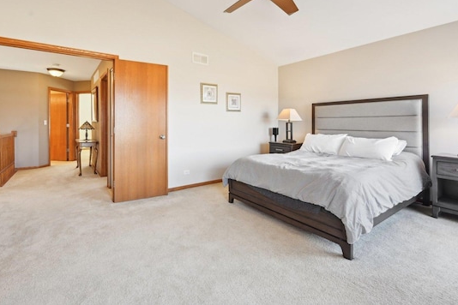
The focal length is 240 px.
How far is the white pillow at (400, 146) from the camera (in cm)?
341.4
